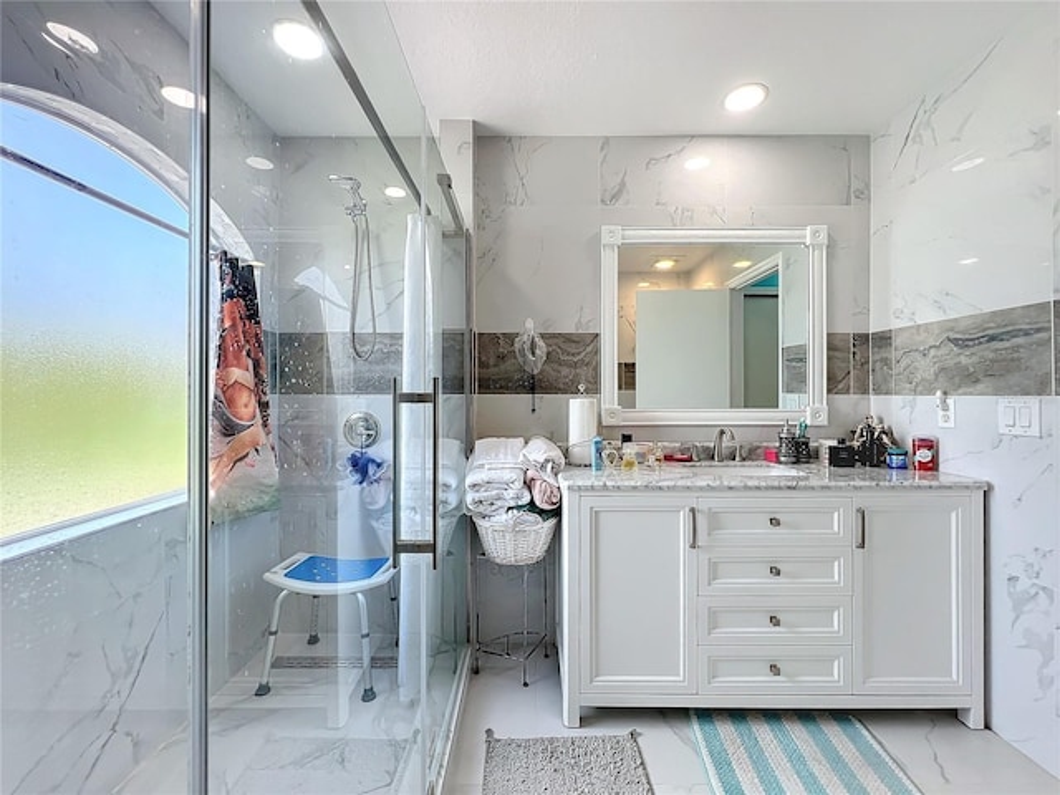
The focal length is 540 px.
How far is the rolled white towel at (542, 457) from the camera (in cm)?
205.8
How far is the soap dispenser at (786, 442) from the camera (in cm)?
236.3
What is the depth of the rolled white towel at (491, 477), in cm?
200.4
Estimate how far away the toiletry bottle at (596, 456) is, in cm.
216.6
